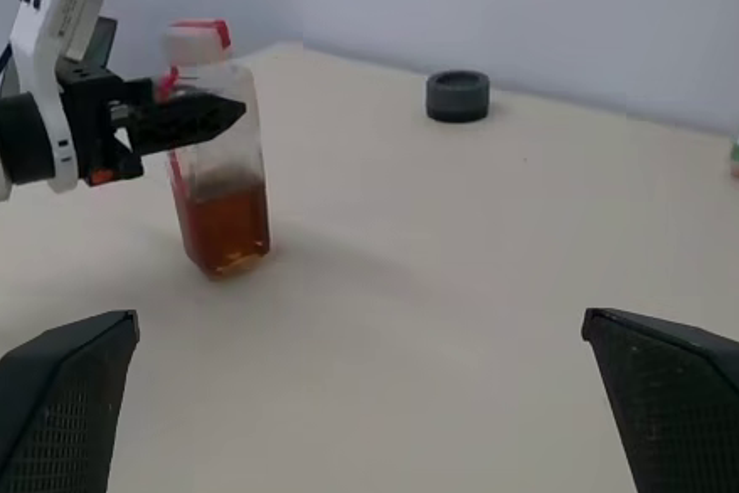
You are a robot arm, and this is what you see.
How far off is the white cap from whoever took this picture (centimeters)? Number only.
37
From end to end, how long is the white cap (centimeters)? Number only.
4
